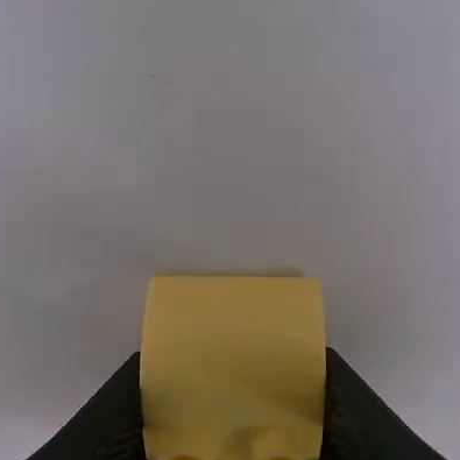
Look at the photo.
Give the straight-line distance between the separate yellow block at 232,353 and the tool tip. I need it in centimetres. 1.7
